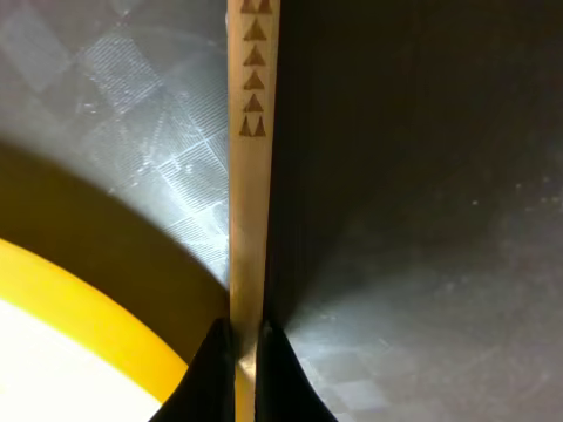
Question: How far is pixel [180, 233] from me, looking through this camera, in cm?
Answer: around 8.3 centimetres

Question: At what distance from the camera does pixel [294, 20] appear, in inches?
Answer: around 2.3 inches

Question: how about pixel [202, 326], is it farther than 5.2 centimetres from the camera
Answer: yes

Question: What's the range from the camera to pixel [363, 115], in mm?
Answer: around 65 millimetres

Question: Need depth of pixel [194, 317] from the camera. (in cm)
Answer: around 9.8 centimetres

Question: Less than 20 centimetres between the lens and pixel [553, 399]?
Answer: yes

